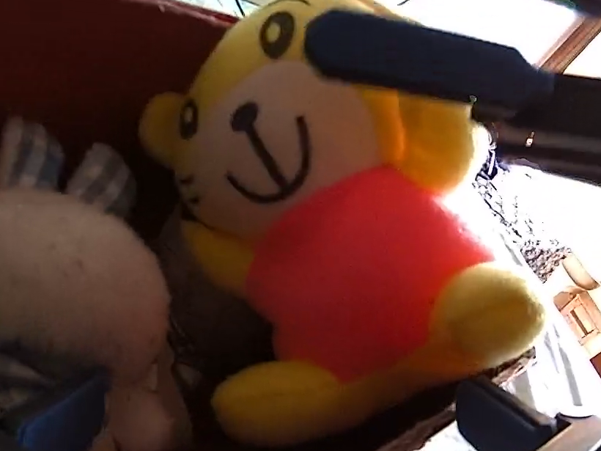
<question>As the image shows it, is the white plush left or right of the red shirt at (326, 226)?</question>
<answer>left</answer>
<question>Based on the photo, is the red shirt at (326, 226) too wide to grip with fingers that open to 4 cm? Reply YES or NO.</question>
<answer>YES</answer>
